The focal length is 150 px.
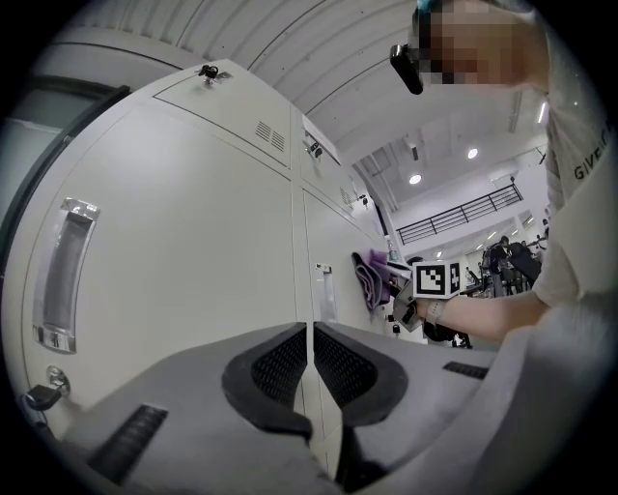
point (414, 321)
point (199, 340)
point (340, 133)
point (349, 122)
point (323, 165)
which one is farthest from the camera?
point (340, 133)

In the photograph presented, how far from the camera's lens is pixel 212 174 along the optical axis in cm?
14.0

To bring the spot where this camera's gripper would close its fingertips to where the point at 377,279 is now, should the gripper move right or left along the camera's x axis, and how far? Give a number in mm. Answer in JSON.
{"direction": "right", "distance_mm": 148}

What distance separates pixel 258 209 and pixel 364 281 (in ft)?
0.920

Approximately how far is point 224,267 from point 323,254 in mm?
164

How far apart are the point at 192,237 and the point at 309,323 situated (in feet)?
0.544

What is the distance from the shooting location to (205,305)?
10.2 cm

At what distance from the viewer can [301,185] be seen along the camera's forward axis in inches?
10.84

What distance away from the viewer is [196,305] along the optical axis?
0.096 meters

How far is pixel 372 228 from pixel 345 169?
292mm

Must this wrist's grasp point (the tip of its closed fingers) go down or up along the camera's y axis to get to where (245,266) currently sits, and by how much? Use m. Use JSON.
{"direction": "up", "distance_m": 0.034}

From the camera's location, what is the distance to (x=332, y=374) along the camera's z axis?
0.079m

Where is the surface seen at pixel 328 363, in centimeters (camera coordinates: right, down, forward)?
(1.3, 8.1, 8.5)

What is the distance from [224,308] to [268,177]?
0.627ft

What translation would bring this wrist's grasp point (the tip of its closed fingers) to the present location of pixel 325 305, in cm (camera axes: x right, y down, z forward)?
(1.7, 3.5, 10.5)

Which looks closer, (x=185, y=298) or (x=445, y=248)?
(x=185, y=298)

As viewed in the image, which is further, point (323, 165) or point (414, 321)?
point (323, 165)

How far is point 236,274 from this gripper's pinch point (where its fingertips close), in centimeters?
8.7

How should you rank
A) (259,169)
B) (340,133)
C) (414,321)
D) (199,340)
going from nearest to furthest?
(199,340), (259,169), (414,321), (340,133)

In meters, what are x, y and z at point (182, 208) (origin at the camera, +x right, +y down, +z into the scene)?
(-0.118, -0.036, 0.108)

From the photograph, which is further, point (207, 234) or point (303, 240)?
point (303, 240)

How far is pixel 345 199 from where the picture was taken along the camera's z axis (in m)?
0.444

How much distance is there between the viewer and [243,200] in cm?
16.4

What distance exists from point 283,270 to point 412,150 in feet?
18.105

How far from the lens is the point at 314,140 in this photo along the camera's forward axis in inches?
17.27

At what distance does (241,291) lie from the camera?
130mm

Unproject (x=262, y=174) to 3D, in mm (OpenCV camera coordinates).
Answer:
(-72, -111, 202)
